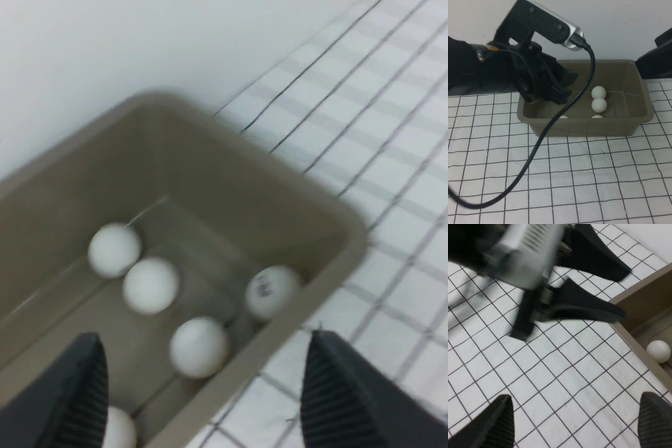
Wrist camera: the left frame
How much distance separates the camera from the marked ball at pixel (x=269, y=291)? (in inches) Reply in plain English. In this image, the depth of the marked ball at pixel (x=269, y=291) is roughly 15.3 inches.
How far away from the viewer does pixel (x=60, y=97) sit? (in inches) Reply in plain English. The estimated depth of pixel (x=60, y=97) from the camera is 15.0 inches.
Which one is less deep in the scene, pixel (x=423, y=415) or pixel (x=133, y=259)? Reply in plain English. Comparing how far pixel (x=423, y=415) and pixel (x=133, y=259) are from the camera, the nearer is pixel (x=423, y=415).
